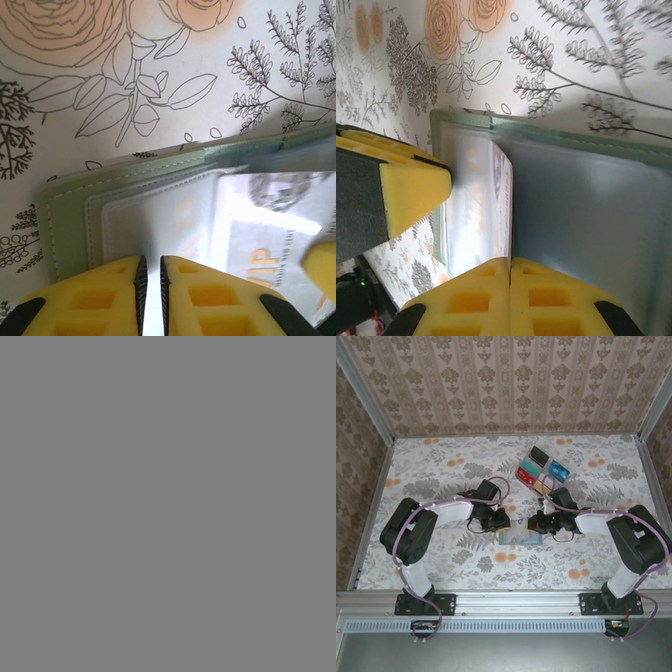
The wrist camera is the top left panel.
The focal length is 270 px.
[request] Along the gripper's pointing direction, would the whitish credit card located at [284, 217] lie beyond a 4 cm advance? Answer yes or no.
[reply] No.
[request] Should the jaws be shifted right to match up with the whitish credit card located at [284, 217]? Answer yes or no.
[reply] Yes.
